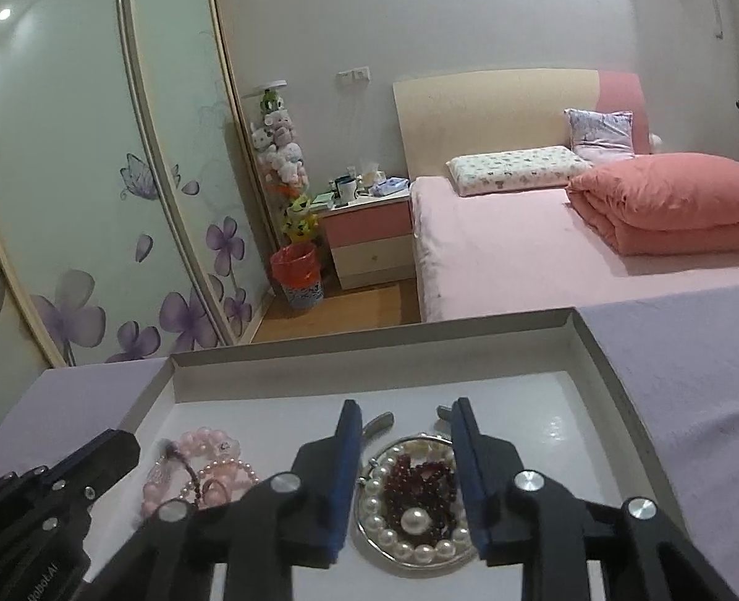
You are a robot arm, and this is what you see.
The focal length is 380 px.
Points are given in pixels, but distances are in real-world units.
**Question:** Please compute the straight-line distance between the spot at pixel <561, 29> and the spot at pixel <295, 395>. A rough figure will do.
**Answer:** approximately 2.28 m

**Question:** Let me know how far beyond the spot at pixel <287, 488> the spot at pixel <295, 395> sits along the viewing direction. A rough figure will do.
**Answer:** approximately 0.19 m

**Question:** I want to know how far the spot at pixel <561, 29> is from the camera. A rough figure will do.
**Answer:** approximately 1.50 m

**Question:** If I drew a straight line from the spot at pixel <472, 183> to the spot at pixel <275, 120>, how long would it be? A rough figure will do.
**Answer:** approximately 1.04 m

